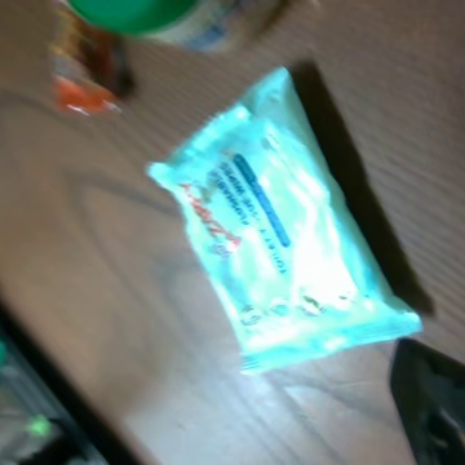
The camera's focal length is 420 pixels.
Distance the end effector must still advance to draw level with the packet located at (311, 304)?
9.0 cm

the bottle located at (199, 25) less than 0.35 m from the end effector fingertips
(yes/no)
yes

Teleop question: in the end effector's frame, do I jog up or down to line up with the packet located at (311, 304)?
down

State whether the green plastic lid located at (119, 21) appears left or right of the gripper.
left

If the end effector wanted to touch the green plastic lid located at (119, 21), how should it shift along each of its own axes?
left: 2.1 cm, then up: 7.8 cm, then forward: 10.6 cm

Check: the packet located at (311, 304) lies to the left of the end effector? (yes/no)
no

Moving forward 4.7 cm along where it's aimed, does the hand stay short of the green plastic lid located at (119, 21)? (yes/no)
yes

